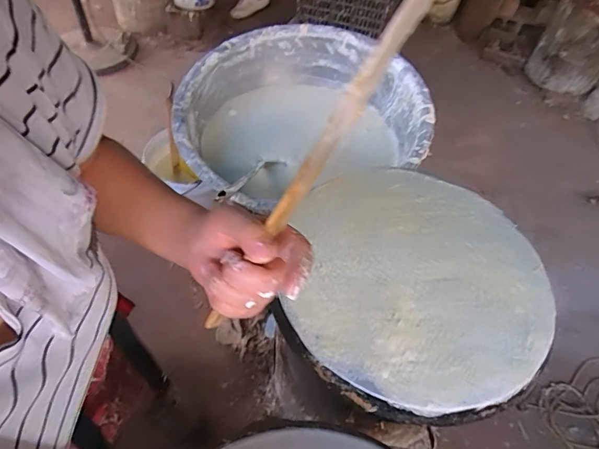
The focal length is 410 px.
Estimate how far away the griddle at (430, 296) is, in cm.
55.7
